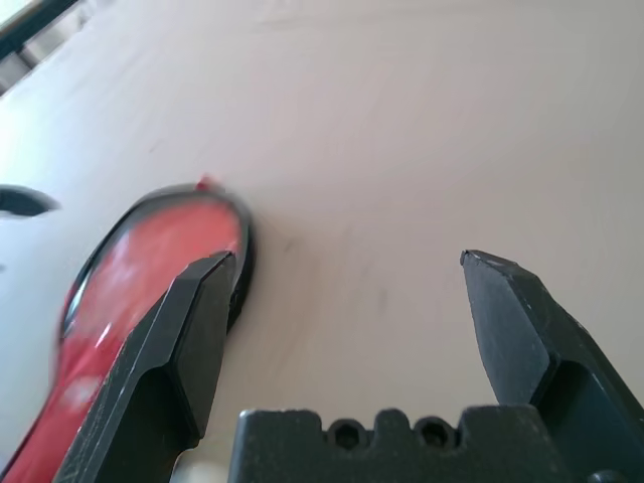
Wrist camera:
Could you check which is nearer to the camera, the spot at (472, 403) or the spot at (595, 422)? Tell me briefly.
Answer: The spot at (595, 422), I think.
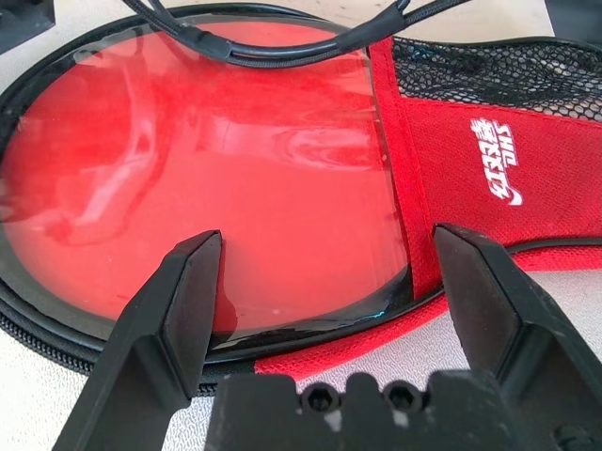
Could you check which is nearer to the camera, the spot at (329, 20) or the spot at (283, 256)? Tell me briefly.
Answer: The spot at (283, 256), I think.
